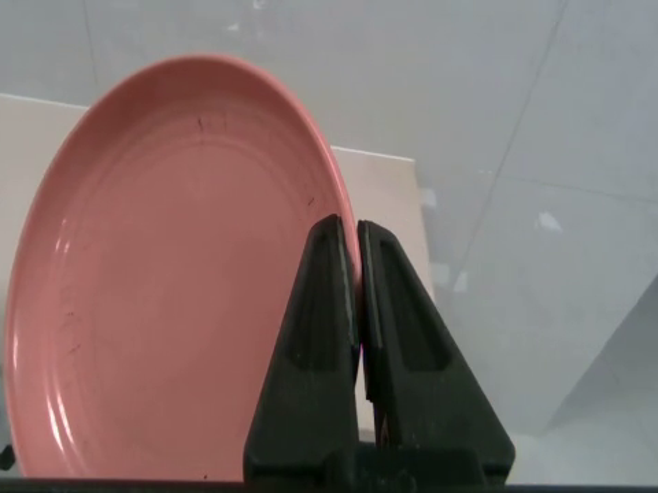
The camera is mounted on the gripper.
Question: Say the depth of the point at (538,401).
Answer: 114.2 cm

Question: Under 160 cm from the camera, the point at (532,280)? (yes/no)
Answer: yes

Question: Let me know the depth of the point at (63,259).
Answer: 20.9 cm

